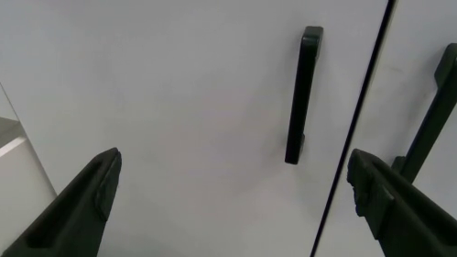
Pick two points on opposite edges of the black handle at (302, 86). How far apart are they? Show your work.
Real size ≈ 9.9 cm
Edges: (289, 162), (313, 27)
Apparent size = √((313 − 289)² + (162 − 27)²) = 137 px
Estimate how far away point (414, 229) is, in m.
0.083
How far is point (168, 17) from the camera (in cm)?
22.8
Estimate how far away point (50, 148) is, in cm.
40.5
